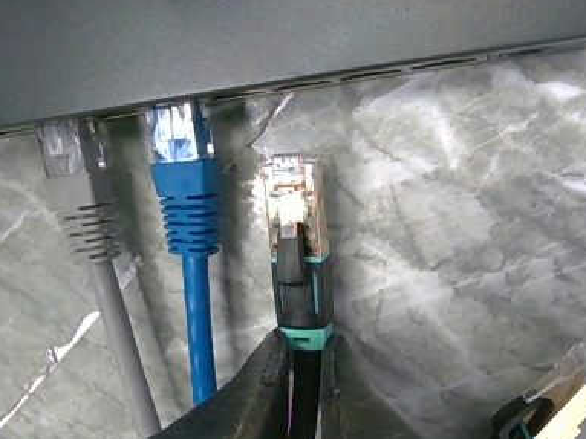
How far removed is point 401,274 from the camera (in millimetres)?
141

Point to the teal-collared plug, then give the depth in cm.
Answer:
(289, 224), 12.8 cm

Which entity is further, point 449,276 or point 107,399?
point 107,399

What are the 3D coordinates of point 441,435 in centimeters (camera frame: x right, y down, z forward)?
(3.7, 5.4, 14.4)

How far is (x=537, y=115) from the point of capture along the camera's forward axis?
0.127 meters

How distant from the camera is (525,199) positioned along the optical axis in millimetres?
130

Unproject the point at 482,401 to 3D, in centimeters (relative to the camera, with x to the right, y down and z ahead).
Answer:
(4.6, 4.4, 14.0)

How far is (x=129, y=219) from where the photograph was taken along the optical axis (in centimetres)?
16.0

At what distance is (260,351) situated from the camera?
12.4cm

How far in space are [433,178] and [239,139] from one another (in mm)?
47

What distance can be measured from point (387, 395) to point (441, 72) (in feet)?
0.255

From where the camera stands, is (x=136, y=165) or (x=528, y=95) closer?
(x=528, y=95)

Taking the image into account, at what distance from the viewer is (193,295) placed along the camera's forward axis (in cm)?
14.1

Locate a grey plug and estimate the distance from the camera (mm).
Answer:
[60, 144], 142 mm

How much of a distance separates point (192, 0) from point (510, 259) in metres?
0.086

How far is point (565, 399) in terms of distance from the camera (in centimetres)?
12.0

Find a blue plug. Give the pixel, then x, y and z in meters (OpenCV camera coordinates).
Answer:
[179,147], at (-0.024, -0.015, 0.134)

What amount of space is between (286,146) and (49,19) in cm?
5.6

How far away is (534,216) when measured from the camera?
0.130 meters
